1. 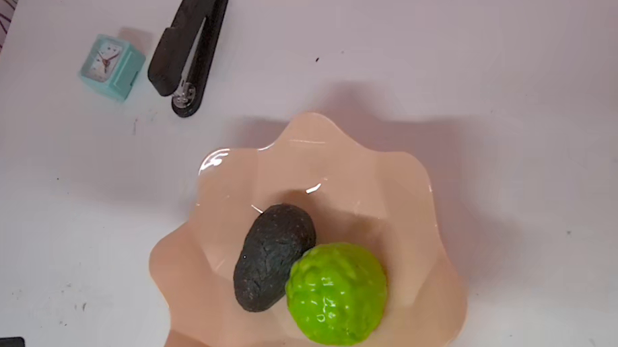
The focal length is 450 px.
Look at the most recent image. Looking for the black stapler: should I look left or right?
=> left
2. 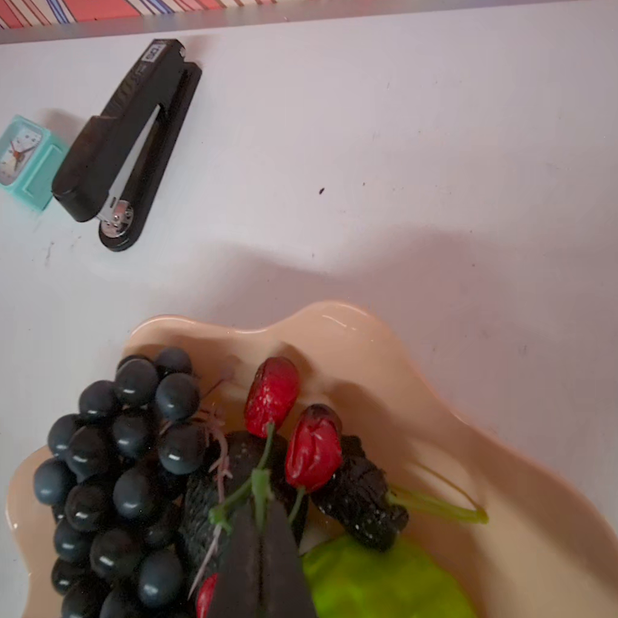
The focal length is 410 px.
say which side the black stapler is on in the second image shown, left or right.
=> left
